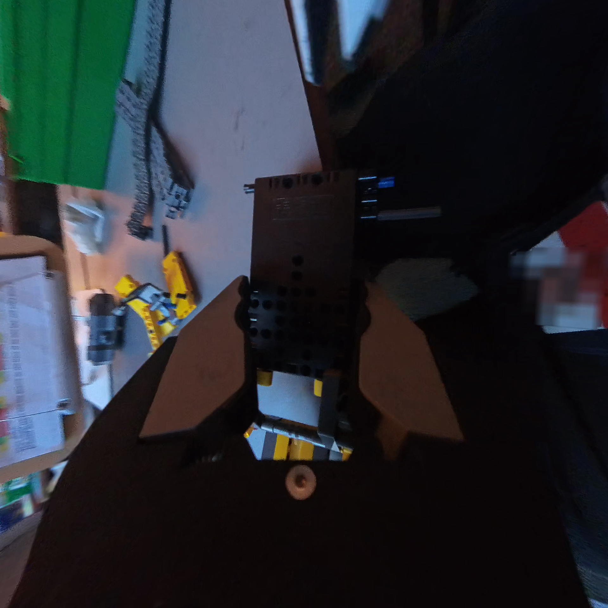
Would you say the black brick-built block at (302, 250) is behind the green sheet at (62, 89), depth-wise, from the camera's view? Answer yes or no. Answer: no
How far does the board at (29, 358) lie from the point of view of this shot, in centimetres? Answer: Close to 35.9 centimetres.
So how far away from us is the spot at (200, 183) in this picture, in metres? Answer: I'd say 0.242 metres.
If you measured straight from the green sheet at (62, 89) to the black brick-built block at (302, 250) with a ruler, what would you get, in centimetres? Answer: Roughly 42.4 centimetres.
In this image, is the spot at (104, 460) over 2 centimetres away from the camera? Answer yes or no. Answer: yes
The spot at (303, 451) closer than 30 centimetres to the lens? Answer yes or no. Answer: yes
